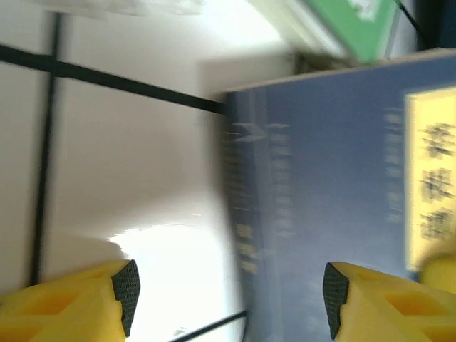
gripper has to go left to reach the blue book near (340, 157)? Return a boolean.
false
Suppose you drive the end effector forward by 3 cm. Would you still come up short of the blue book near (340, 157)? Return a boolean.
true
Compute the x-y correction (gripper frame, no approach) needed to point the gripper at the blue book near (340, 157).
right 4.7 cm / up 2.5 cm
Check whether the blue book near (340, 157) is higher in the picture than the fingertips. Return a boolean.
true
